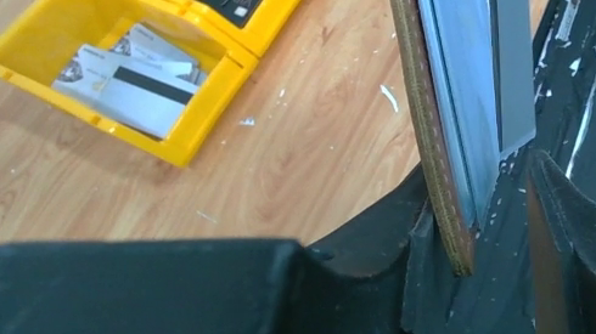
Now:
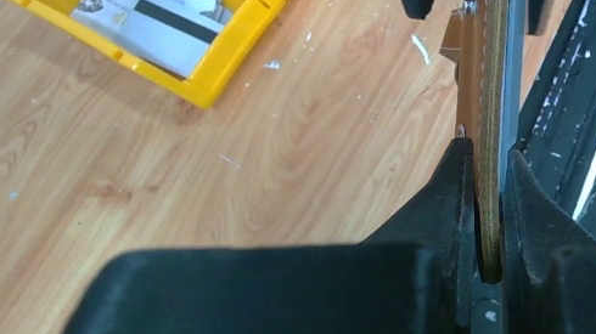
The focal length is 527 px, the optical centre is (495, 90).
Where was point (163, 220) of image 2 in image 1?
hidden
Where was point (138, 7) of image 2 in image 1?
[116, 75]
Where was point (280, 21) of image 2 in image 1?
[254, 79]
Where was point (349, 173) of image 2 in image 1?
[324, 221]
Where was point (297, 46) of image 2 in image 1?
[271, 103]
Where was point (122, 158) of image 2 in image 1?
[100, 221]
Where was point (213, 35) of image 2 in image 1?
[189, 97]
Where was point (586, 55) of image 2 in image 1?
[548, 94]
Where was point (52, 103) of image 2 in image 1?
[32, 172]
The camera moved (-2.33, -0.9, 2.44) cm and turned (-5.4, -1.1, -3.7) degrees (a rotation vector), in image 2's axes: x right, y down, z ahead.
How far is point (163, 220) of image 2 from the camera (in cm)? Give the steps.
Match in image 1: hidden, so can't triangulate
Depth ~ 43.4 cm
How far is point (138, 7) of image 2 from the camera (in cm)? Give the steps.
Match in image 1: (116, 75)
Lens distortion: too large to triangulate
Depth ~ 47.3 cm
